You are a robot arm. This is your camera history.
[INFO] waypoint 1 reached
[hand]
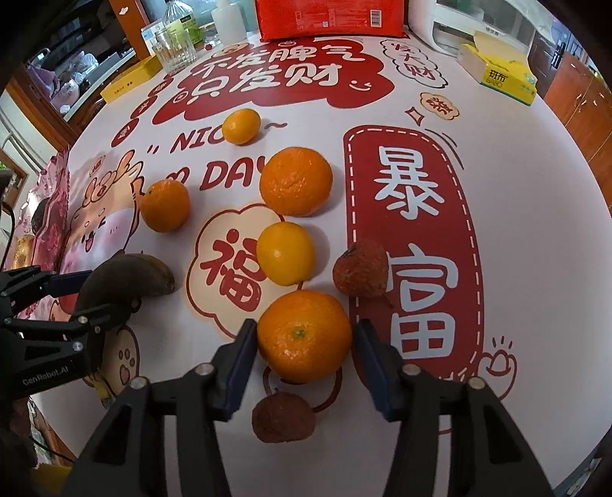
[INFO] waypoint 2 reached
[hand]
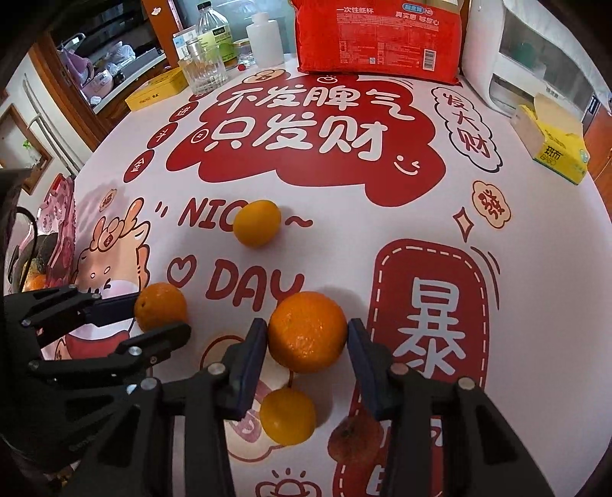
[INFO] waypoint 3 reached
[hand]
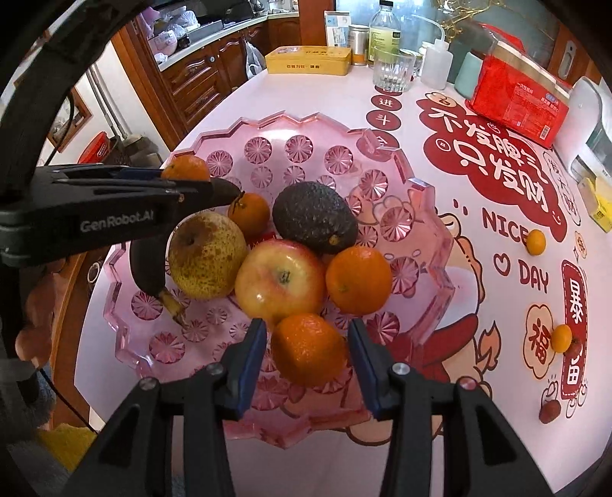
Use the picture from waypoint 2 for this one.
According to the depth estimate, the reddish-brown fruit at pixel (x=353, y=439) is 4 in from the camera.
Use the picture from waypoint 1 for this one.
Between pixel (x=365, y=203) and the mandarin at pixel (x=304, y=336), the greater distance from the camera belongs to pixel (x=365, y=203).
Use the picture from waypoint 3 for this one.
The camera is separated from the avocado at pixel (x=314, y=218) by 6 in.
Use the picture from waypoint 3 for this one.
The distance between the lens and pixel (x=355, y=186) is 8 in.
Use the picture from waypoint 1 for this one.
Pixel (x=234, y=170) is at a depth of 7 in.
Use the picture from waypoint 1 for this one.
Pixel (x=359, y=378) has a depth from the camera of 5 in.
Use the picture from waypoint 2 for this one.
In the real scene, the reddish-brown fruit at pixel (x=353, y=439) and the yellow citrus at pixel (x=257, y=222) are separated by 6 in, point to point.
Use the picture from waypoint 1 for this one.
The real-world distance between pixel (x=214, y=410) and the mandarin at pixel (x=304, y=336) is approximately 2 in.
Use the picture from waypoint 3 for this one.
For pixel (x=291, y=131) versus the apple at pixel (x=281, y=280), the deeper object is pixel (x=291, y=131).
